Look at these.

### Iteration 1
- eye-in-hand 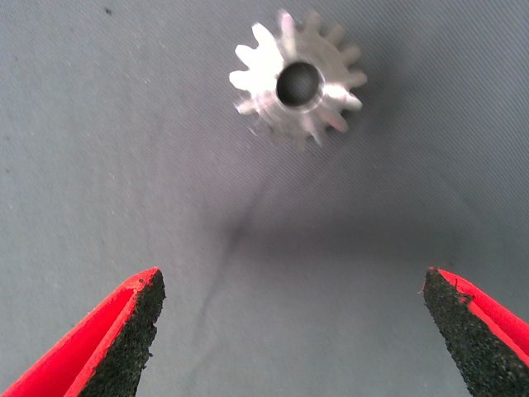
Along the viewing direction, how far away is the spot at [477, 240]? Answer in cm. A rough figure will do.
15 centimetres.

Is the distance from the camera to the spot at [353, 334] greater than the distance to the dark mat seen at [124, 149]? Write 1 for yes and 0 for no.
1

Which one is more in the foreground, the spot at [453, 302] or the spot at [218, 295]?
The spot at [453, 302].


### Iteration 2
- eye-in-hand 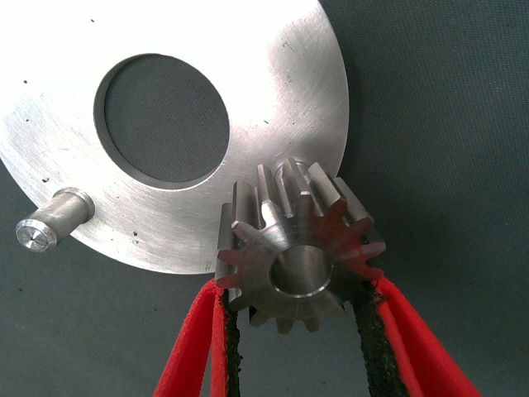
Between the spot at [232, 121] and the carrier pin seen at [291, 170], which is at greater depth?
The spot at [232, 121].

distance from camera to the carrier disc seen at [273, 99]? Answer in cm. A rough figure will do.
11 centimetres.

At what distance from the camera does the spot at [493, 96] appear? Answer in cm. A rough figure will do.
12 centimetres.

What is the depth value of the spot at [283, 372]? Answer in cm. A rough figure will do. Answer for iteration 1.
19 centimetres.

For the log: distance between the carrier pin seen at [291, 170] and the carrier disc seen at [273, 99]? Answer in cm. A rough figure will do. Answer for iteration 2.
4 centimetres.

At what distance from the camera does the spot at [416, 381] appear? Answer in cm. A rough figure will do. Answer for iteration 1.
19 centimetres.

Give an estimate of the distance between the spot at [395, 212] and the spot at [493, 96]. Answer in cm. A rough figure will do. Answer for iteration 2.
6 centimetres.

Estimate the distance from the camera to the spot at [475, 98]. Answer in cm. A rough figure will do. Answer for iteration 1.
13 centimetres.

